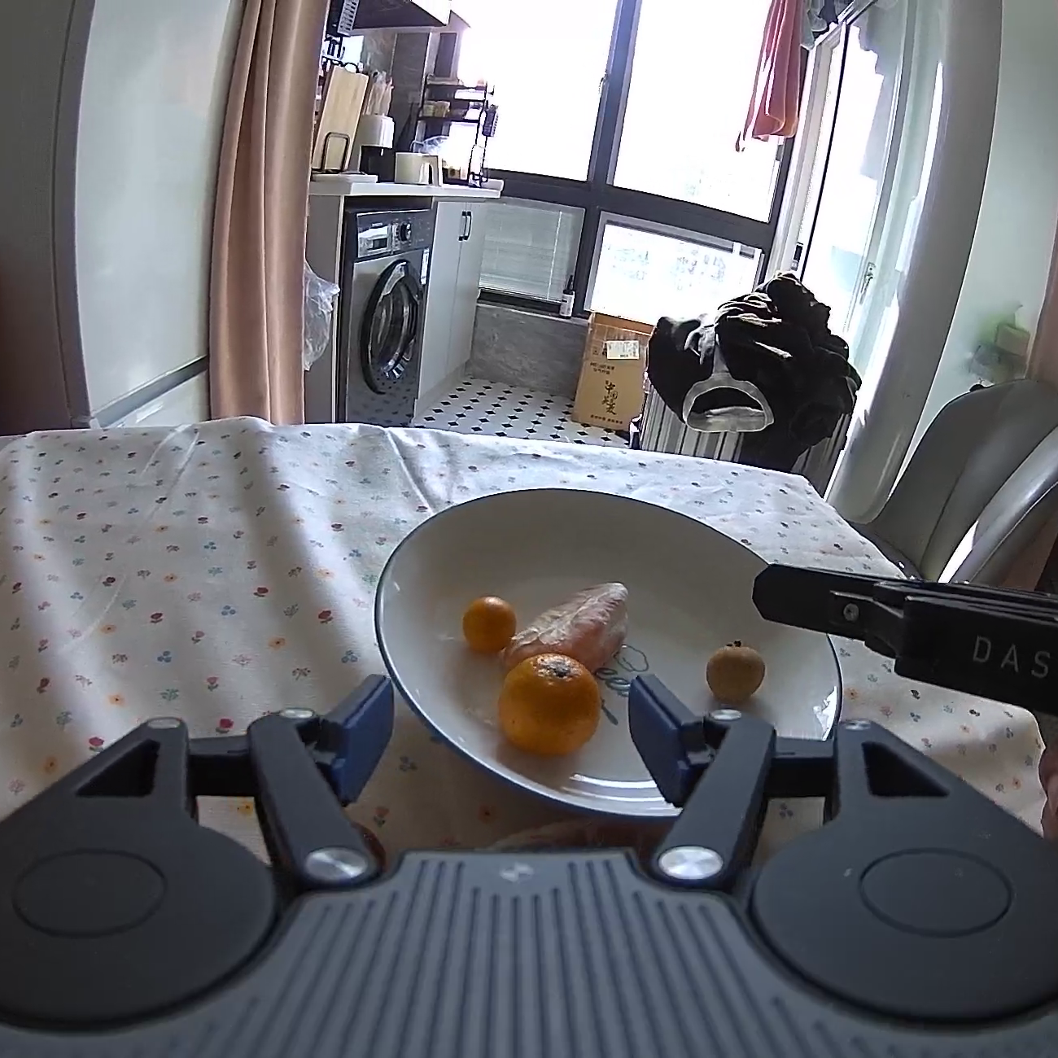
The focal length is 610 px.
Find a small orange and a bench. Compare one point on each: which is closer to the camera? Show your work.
Small orange: pixel (490, 623), depth: about 25.9 cm
Bench: pixel (138, 554), depth: about 29.0 cm
Comparison: 25.9 < 29.0
Closer: small orange
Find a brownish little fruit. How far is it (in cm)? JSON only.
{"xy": [736, 672], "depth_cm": 24.9}
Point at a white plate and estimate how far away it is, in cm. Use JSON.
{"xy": [606, 522], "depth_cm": 33.1}
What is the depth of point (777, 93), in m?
1.406
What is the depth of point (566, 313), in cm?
259.8
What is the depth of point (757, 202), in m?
2.179
